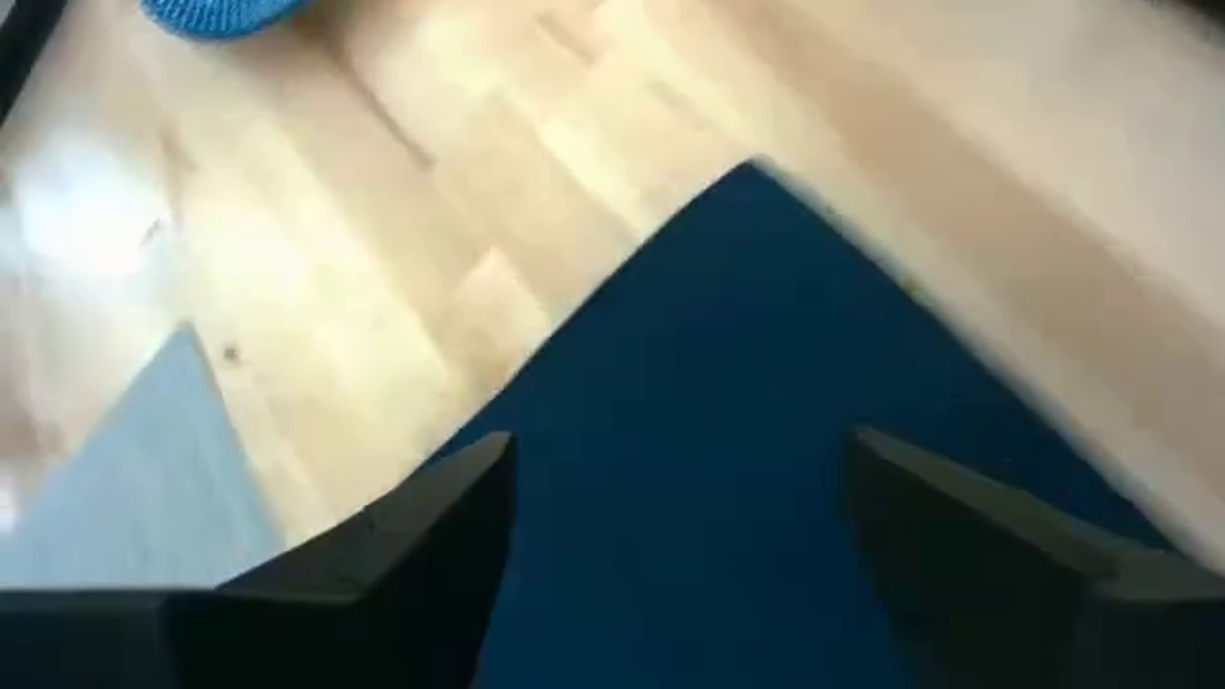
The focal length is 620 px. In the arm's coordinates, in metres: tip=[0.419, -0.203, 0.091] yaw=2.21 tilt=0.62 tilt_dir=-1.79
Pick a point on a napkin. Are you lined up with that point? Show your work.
Napkin: at (766, 441)
Going straight down, the gripper lands at: (770, 434)
Offset right in the image ≈ -0.001 m
Offset up in the image ≈ -0.002 m
Image right, in the arm's axes = (cos(yaw), sin(yaw)) = (cos(2.21), sin(2.21)) = (-0.597, 0.803)
Image up, in the arm's axes = (-sin(yaw), cos(yaw)) = (-0.803, -0.597)
Move = offset right · image right + offset up · image up = -0.001 · (-0.597, 0.803) + (-0.002) · (-0.803, -0.597) = (0.002, 0.000) m
Goal = tip + move = (0.419, -0.203) + (0.002, 0.000) = (0.421, -0.203) m
Distance to move = √(0.002² + 0.000²) = 0.002 m
Lined up (within 0.02 m)? 0.002 < 0.02, so yes
